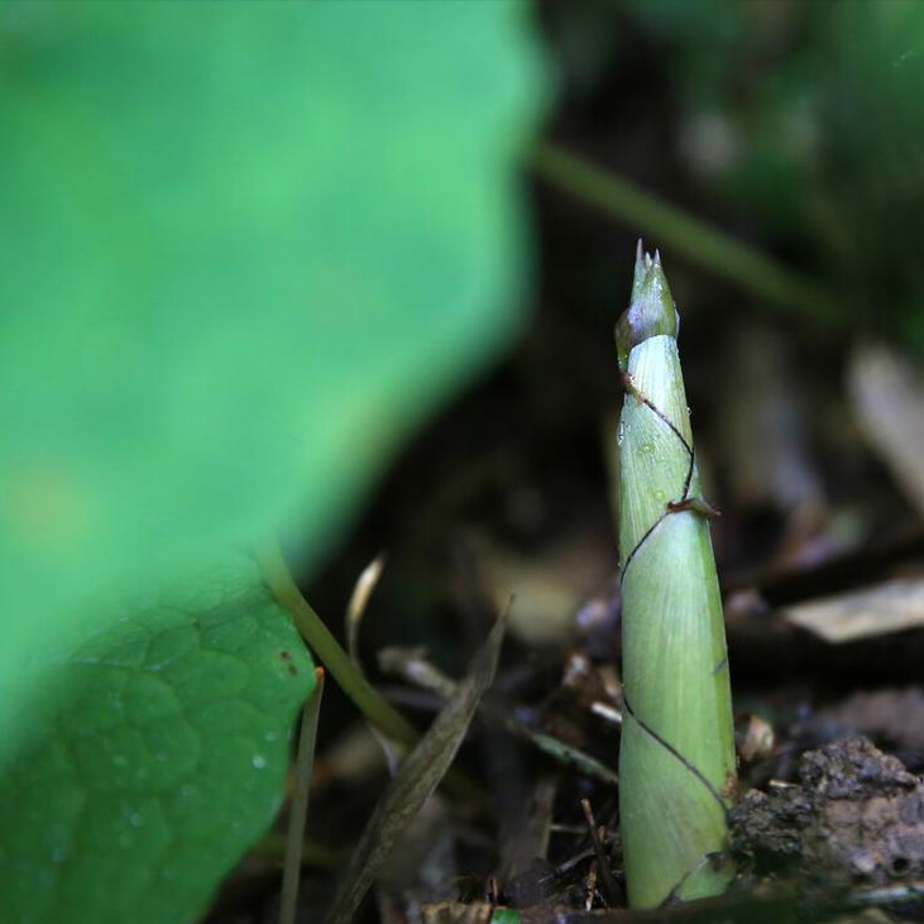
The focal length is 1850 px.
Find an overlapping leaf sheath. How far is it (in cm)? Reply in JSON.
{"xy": [668, 625], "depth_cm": 31.0}
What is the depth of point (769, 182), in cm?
59.5
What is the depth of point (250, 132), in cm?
26.3
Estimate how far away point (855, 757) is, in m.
0.320
